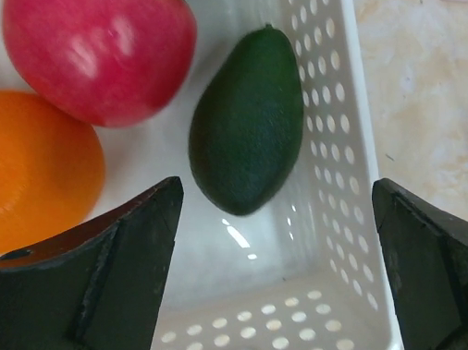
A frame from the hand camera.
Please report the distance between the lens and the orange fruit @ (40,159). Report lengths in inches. About 5.7 in.
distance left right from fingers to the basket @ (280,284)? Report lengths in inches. That's 0.1 in right.
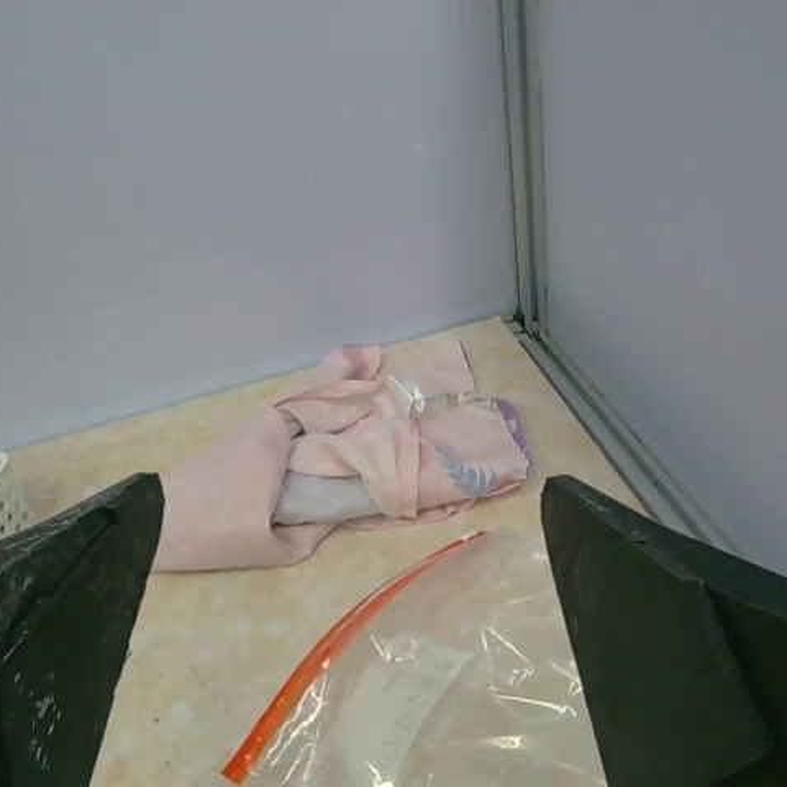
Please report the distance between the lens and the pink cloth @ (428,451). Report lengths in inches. About 21.3 in.
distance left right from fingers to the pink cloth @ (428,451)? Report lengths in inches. That's 2.2 in right.
